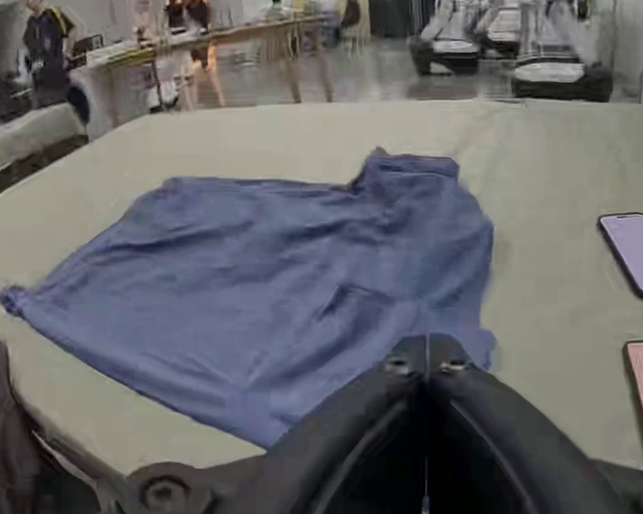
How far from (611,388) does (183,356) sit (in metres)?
0.396

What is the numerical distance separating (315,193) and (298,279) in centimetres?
21.3

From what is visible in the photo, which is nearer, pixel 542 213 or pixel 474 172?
pixel 542 213

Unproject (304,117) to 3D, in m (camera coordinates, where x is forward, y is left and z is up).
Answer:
(1.092, 0.063, 0.409)

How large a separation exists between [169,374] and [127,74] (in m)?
3.082

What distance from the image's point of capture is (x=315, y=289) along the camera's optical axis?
429 mm

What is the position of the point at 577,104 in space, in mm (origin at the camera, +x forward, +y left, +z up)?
(846, -718, 422)

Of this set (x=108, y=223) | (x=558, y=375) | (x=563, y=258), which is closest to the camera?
(x=558, y=375)

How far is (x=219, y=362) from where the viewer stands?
1.199 feet

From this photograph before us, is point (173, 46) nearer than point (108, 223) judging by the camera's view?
No

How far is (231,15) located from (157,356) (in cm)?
755.5

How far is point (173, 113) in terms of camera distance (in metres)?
1.510

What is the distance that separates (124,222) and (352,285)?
1.517 ft

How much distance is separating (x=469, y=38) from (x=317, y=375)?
4241mm

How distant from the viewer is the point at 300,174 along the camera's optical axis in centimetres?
72.3

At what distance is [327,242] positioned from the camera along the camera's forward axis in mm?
492

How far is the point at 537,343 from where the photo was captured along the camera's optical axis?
314mm

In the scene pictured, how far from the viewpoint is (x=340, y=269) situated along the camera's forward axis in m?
0.446

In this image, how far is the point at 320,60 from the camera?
94.95 inches

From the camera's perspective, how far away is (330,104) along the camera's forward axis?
3.910 ft

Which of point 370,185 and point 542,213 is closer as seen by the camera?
point 542,213

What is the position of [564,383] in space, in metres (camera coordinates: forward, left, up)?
(0.272, -0.196, -0.119)

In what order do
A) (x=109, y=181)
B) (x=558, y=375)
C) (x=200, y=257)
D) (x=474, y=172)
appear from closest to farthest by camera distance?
(x=558, y=375) → (x=200, y=257) → (x=474, y=172) → (x=109, y=181)
